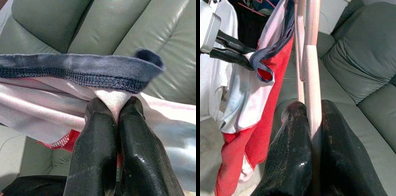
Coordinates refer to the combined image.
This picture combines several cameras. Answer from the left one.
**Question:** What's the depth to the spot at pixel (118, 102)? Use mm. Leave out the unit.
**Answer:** 78

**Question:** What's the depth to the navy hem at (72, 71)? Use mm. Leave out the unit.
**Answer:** 95

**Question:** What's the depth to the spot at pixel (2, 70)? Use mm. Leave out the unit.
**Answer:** 108

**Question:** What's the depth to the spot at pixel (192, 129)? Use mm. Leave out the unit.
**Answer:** 131

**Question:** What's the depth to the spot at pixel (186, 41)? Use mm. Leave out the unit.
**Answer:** 468

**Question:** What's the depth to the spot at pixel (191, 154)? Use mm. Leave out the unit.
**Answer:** 125

